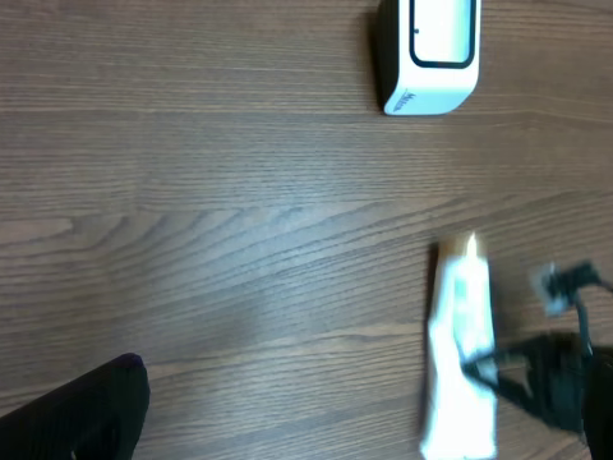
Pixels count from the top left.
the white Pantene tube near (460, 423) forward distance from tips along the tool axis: 0.207 meters.
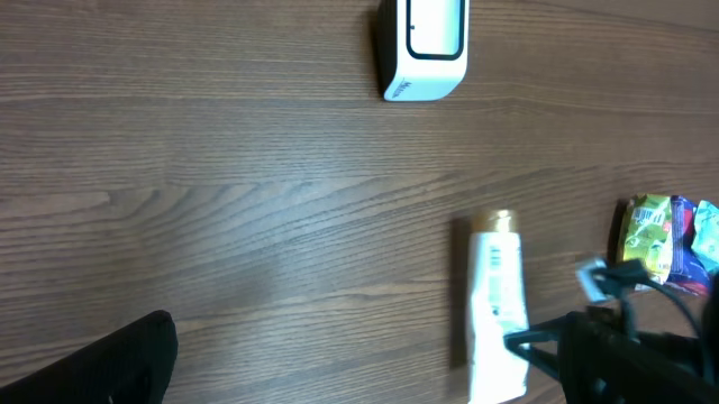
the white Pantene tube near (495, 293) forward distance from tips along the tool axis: 0.235 meters.
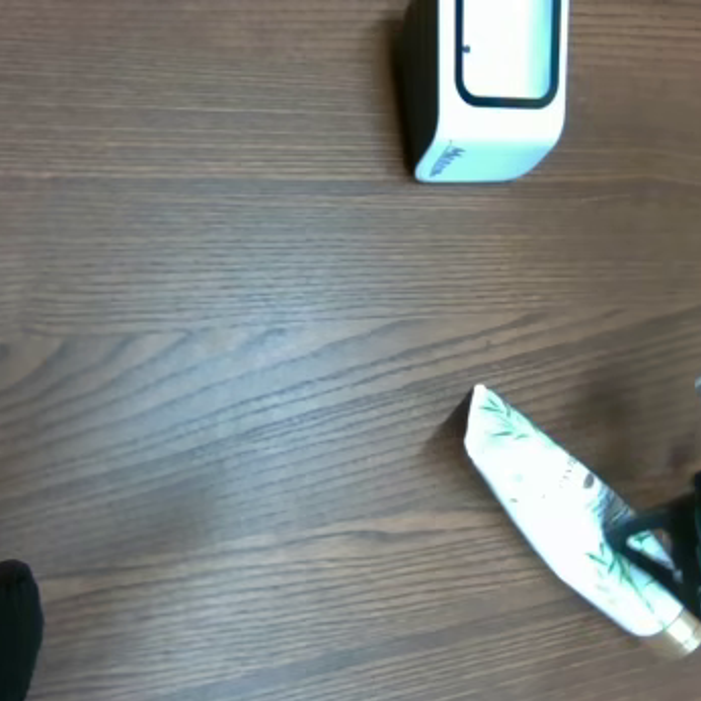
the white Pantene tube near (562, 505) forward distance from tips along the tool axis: 0.248 meters.
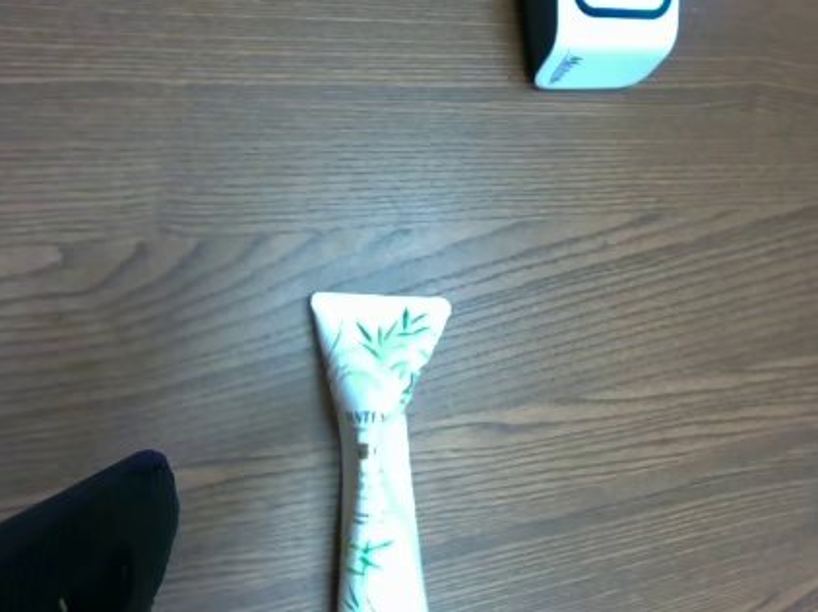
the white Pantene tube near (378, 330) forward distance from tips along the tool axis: 0.235 meters.
